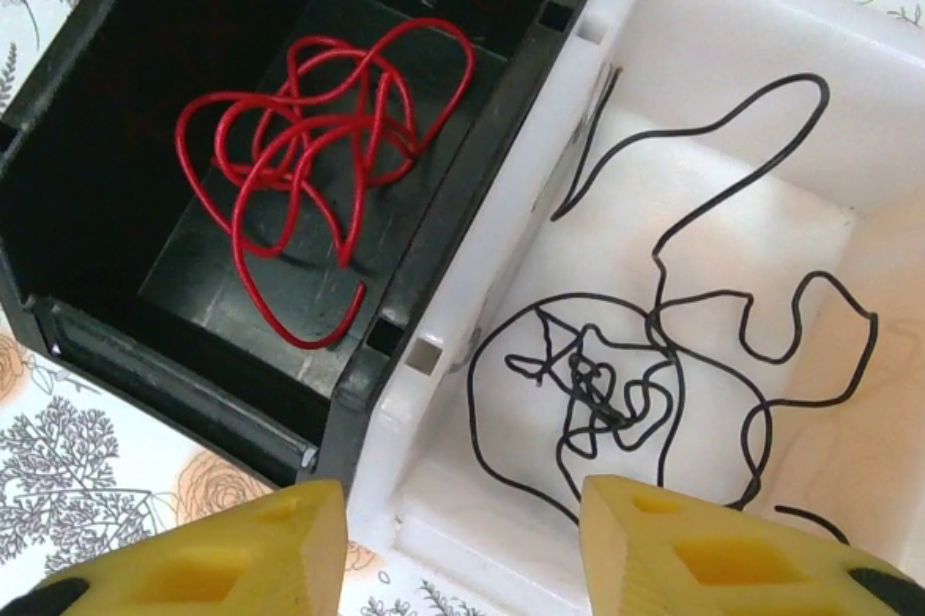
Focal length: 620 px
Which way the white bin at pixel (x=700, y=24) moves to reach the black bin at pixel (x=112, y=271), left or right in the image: left.
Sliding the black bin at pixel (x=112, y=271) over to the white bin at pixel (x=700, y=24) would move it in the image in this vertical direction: up.
